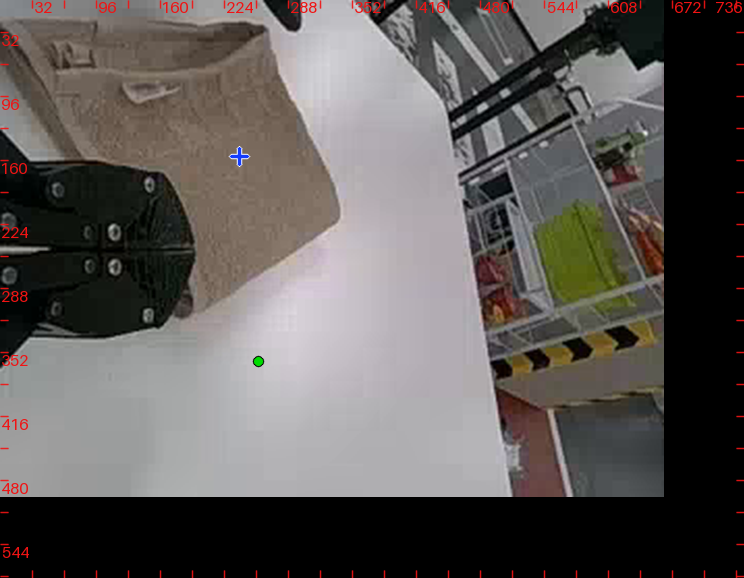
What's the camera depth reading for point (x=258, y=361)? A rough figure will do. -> 1 foot
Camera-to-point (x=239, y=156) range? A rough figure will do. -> 1 foot
